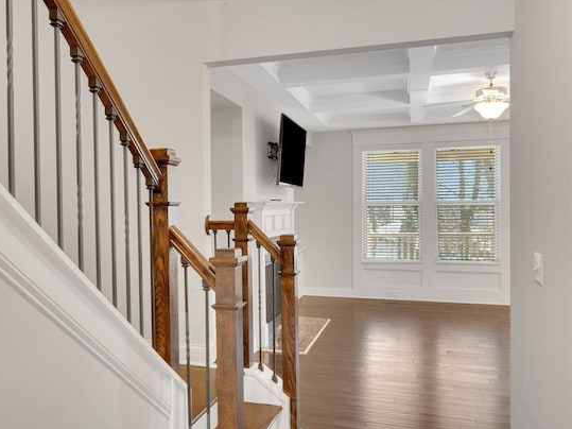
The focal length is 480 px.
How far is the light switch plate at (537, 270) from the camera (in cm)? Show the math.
Opposite edges: (537, 252), (537, 284)
True size ≈ 13.8 cm
Apparent size = 284 − 252 = 32 px
Depth = focal length × true size / apparent size = 480 × 13.8 / 32 = 207.0 cm
